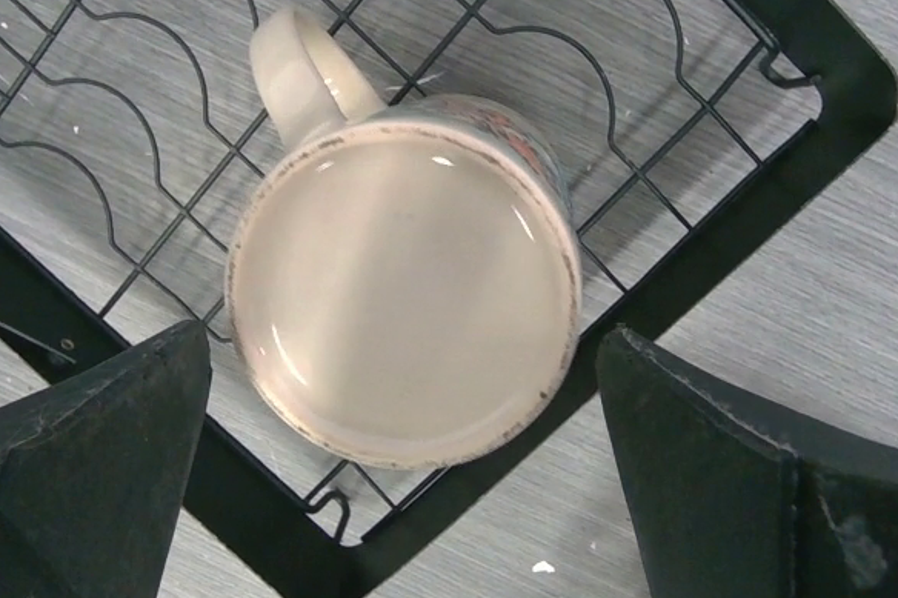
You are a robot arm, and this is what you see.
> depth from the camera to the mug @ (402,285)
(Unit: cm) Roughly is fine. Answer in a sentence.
Its depth is about 14 centimeters.
